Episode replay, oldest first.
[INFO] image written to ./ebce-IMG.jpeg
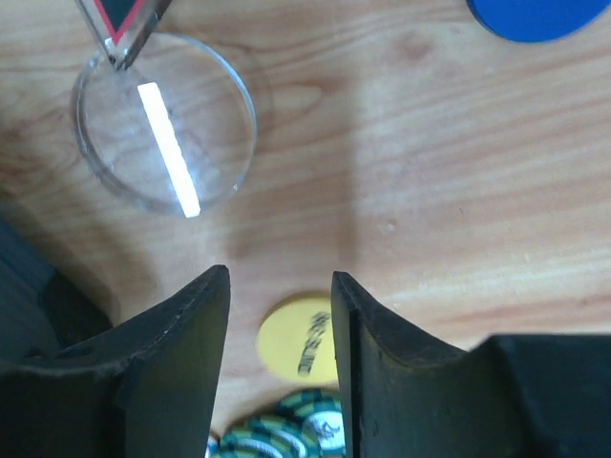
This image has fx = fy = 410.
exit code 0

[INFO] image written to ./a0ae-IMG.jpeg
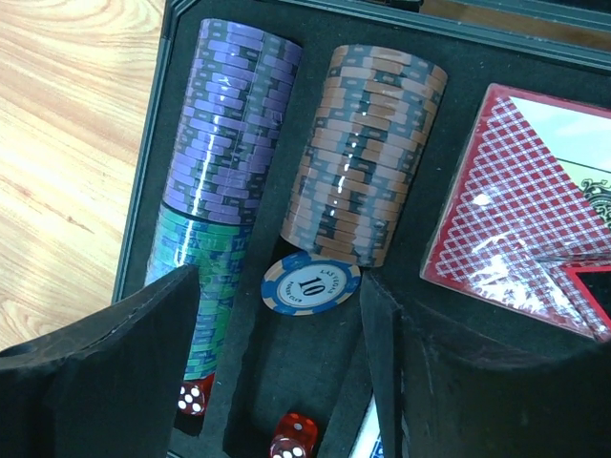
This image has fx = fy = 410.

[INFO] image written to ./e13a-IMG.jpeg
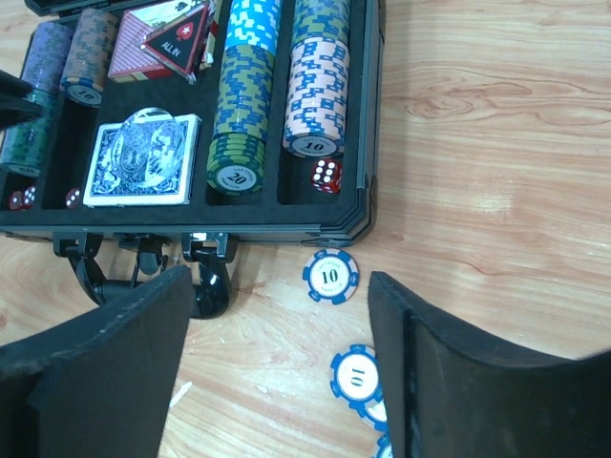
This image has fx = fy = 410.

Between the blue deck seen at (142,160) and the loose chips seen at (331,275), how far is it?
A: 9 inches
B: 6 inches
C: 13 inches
B: 6 inches
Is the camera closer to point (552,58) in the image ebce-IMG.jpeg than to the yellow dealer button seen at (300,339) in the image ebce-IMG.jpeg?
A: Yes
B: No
A: Yes
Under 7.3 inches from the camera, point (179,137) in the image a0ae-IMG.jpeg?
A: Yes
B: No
A: Yes
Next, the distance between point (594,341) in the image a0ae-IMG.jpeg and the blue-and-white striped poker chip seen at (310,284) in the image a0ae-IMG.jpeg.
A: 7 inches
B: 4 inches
B: 4 inches
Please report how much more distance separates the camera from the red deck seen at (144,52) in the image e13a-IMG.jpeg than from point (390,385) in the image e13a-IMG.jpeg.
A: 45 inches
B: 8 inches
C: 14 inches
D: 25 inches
B: 8 inches
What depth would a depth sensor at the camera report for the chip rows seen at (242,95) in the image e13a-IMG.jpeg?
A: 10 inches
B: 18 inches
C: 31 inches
A: 10 inches
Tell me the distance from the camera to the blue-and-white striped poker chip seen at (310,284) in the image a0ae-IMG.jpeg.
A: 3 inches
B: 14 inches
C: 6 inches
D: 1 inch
C: 6 inches
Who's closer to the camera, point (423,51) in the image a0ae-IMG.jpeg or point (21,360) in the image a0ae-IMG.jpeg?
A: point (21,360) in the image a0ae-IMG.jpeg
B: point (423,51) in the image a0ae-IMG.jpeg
A: point (21,360) in the image a0ae-IMG.jpeg
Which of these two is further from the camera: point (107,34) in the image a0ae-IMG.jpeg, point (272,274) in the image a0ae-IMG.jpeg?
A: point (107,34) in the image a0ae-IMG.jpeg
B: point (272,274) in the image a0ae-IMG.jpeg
A: point (107,34) in the image a0ae-IMG.jpeg
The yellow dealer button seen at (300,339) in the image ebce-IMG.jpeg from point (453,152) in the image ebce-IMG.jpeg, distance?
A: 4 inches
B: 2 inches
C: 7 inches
A: 4 inches
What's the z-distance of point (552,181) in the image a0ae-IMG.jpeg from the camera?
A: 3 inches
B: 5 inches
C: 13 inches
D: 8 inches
B: 5 inches
